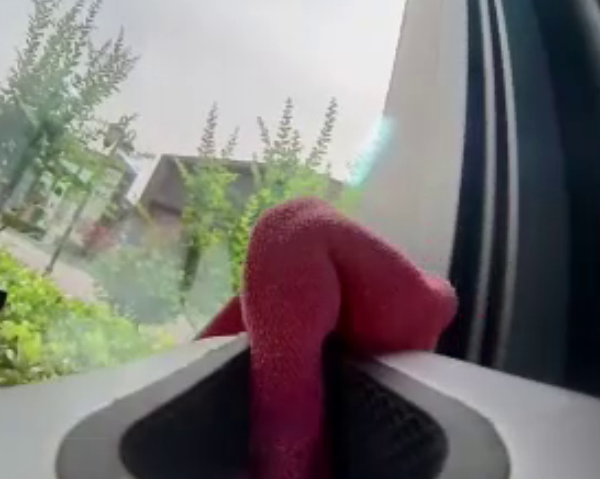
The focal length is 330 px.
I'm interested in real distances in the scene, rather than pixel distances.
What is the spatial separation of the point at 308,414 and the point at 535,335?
0.280 feet

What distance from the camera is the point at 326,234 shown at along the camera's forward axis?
99mm

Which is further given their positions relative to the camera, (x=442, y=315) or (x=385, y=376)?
(x=442, y=315)

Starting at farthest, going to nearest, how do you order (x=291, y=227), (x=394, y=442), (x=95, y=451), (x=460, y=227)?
(x=460, y=227), (x=291, y=227), (x=394, y=442), (x=95, y=451)

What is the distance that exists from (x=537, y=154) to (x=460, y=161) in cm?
4.1

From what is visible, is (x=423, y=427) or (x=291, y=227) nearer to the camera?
(x=423, y=427)

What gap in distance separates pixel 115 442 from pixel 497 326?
126 millimetres

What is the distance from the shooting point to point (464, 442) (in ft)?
0.180

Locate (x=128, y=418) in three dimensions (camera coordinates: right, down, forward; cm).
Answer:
(-3.2, 3.6, 5.8)

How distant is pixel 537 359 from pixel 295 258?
96mm

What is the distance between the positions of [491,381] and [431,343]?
0.031 m

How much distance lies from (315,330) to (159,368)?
0.044 metres

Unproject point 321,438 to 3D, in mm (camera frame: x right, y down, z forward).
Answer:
(7, 61, 96)

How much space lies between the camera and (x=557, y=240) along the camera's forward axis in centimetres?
11.7

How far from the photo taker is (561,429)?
0.163ft

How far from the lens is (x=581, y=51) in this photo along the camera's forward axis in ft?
0.415

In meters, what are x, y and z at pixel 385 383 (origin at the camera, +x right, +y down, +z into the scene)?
(0.021, 0.035, 0.079)

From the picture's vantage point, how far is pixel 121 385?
0.224 ft

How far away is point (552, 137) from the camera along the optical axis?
0.130m

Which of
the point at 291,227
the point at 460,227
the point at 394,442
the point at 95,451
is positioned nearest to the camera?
the point at 95,451

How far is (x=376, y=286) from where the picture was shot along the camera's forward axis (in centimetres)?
10.1

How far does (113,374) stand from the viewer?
0.072 metres
